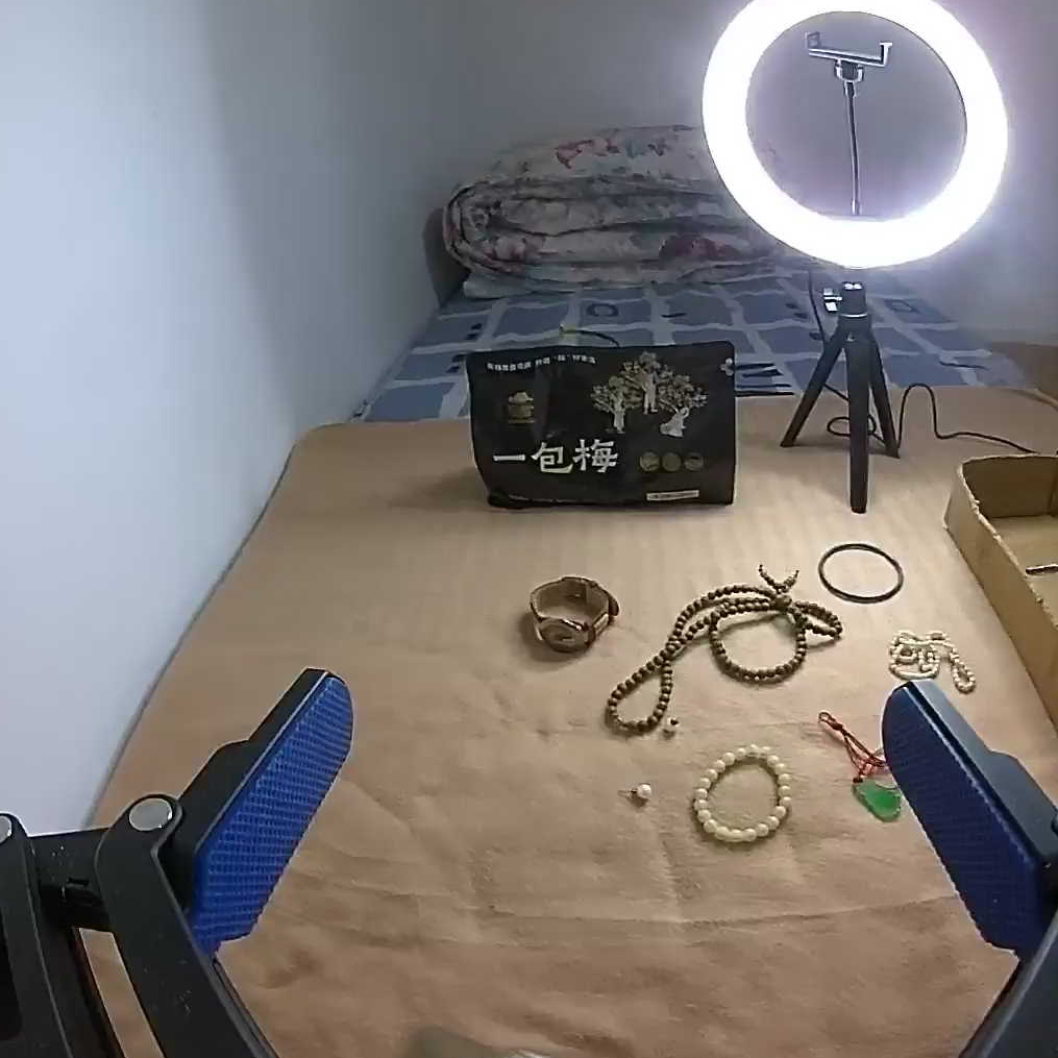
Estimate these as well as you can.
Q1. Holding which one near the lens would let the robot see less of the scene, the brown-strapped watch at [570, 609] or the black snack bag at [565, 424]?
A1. The black snack bag

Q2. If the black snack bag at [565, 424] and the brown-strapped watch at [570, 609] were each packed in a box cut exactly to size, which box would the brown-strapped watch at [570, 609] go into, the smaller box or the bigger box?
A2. The smaller box

